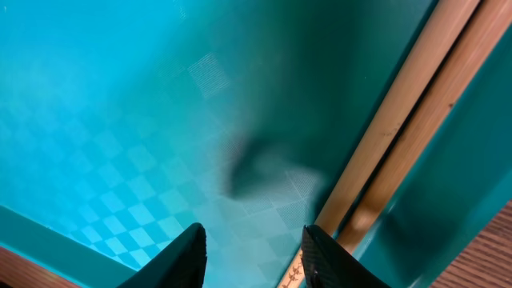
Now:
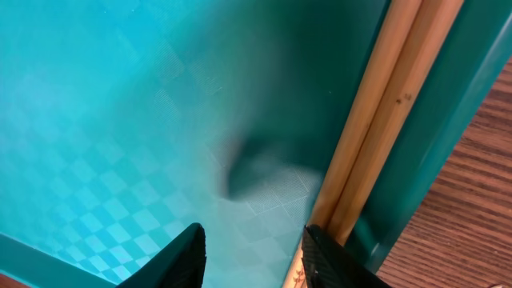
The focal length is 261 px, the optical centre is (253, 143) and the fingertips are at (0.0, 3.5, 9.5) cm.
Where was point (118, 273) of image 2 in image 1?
[135, 257]
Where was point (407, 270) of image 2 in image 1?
[466, 267]
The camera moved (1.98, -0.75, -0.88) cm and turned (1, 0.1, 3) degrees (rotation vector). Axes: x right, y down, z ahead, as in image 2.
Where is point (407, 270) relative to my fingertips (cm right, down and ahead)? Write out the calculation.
In image 1: (466, 267)
Lens distortion: small
Corrected for the turn = (466, 267) rotated by (-1, -0.1, -3) degrees = (473, 261)
Disparity in x = 473 - 407 = 66 px
Pixels from centre = 473 - 253 = 220 px
Depth = (focal length * move right - pixels from centre * move ahead) / disparity = (261 * 1.98 - 220 * (-0.88)) / 66 = (516.78 - (-193.6)) / 66 = 710.38 / 66 = 10.8 cm
Right of the camera: about 6.5 cm
Down from the camera: about 5.4 cm
Offset = (right, down, depth) - fingertips = (6.5, 5.4, 10.8) - (0.0, 3.5, 9.5) = (6.5, 1.9, 1.3) cm
Is that point where the fingertips would close? no
